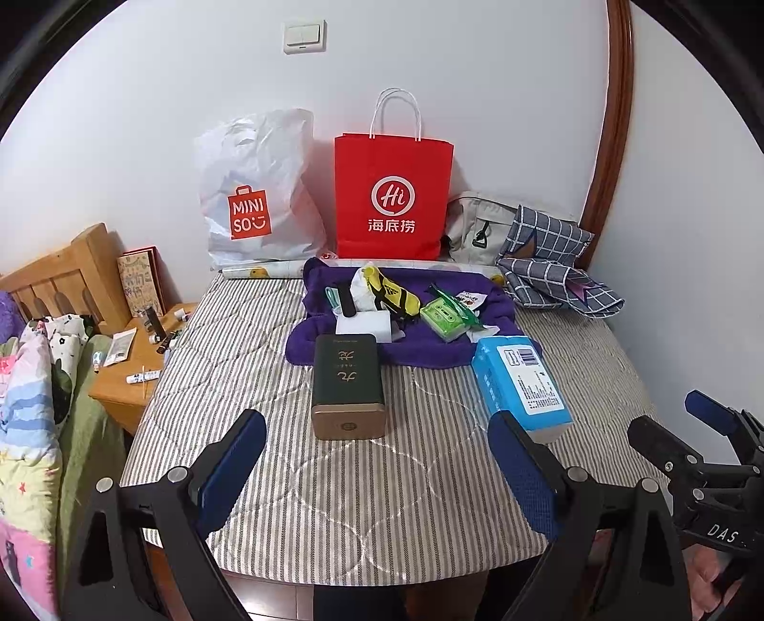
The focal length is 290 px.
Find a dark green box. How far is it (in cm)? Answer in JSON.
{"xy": [348, 384], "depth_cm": 32.1}
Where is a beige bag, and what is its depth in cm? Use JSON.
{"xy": [470, 224], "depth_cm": 60.0}
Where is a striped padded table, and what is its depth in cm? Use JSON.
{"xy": [344, 477], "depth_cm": 30.1}
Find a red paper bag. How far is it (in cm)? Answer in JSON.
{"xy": [392, 196], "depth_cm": 53.4}
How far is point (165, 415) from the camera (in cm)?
32.7
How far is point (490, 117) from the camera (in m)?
0.512
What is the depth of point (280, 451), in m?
0.318
